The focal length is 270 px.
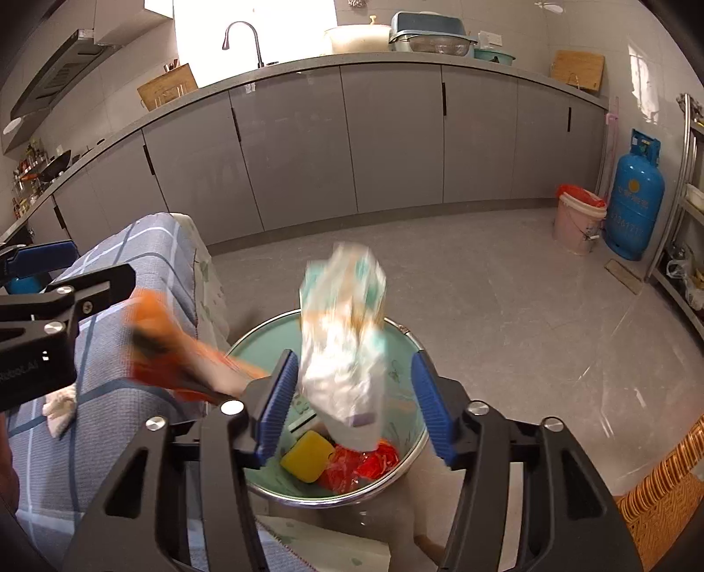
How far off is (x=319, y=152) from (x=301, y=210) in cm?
26.5

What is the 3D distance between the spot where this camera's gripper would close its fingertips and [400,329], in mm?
150

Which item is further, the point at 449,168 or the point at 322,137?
the point at 449,168

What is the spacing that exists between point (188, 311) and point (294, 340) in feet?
0.464

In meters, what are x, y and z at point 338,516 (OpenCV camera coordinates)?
(-0.027, 0.445, 0.392)

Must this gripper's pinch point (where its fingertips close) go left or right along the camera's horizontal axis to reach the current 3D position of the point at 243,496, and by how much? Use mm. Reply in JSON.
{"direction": "left", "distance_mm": 25}

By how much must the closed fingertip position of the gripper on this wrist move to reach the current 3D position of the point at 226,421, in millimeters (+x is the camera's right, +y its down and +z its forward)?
(-37, 1, -65)

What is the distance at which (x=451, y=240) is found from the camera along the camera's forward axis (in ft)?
3.526

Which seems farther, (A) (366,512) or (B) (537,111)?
(B) (537,111)

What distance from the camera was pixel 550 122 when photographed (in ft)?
2.968

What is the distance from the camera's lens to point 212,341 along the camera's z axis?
1.228 ft

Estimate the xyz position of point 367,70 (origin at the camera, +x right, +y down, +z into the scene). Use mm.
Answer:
(54, -810, 765)

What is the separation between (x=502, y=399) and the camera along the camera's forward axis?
55.8 centimetres

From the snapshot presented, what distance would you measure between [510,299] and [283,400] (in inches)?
35.37

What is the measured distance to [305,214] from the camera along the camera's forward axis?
1.136m

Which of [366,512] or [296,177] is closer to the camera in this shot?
[366,512]

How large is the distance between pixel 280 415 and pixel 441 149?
119.0cm

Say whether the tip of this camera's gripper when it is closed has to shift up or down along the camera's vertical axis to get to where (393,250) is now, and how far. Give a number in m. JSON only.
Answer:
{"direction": "up", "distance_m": 0.188}

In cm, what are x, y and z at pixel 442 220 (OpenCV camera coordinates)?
(42.4, -32.2, 120.2)

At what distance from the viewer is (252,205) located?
1.066 metres

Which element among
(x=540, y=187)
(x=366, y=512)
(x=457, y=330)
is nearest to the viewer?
(x=366, y=512)

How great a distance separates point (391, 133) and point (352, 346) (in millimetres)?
1053

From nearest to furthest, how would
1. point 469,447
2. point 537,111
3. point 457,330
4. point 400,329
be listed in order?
1. point 469,447
2. point 400,329
3. point 457,330
4. point 537,111

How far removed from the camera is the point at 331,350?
0.129 meters

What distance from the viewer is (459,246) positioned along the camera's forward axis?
1.047 metres

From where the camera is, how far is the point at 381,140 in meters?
0.961

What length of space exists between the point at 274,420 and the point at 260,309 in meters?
0.874
